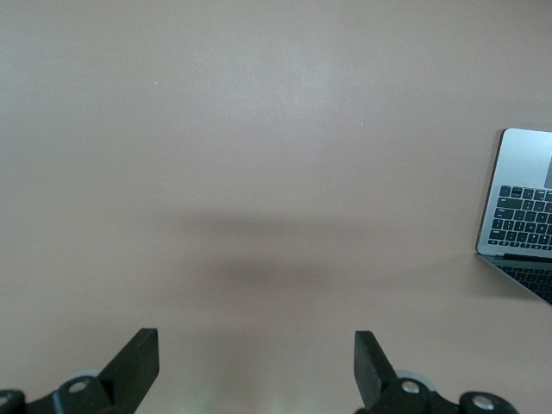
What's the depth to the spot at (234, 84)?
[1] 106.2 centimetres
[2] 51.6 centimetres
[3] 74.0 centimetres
2
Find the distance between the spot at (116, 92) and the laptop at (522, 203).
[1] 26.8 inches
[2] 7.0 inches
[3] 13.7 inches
1
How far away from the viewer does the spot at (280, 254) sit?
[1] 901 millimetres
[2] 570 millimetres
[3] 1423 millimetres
2
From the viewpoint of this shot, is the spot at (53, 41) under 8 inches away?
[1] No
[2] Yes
1
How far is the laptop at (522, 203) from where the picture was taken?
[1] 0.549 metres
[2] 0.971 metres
1
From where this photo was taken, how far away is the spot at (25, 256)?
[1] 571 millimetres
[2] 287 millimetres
1
